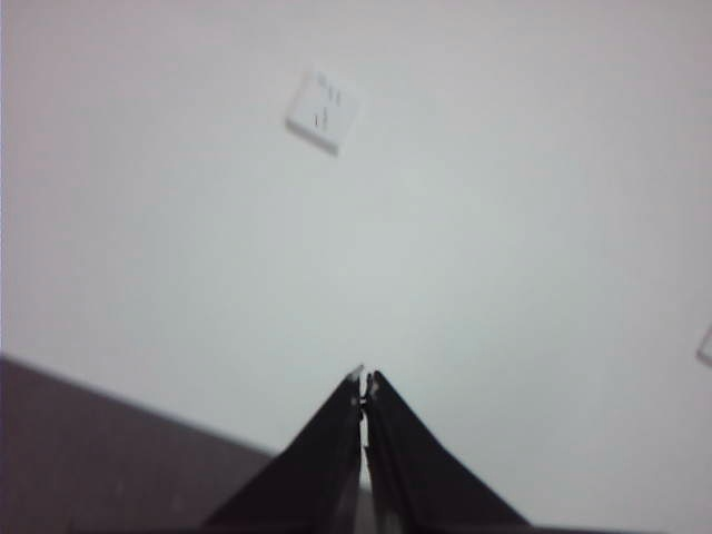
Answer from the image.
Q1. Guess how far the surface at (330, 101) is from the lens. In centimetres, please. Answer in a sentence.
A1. The depth is 74.1 cm.

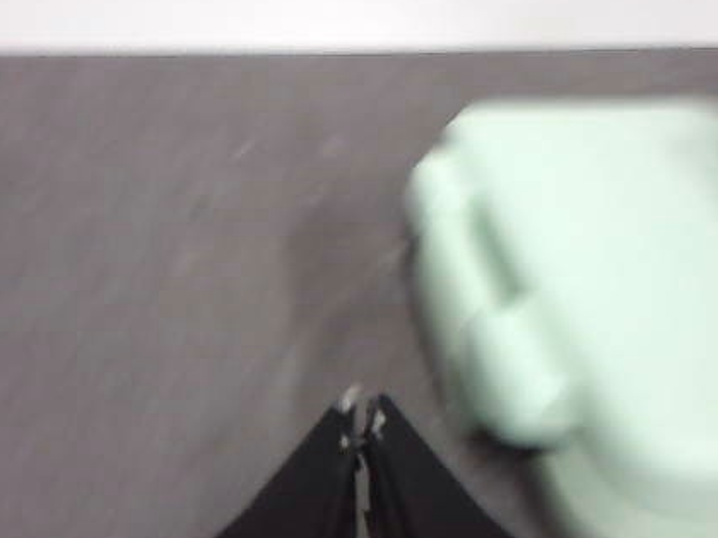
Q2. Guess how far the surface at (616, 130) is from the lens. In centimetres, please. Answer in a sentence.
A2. The depth is 39.8 cm.

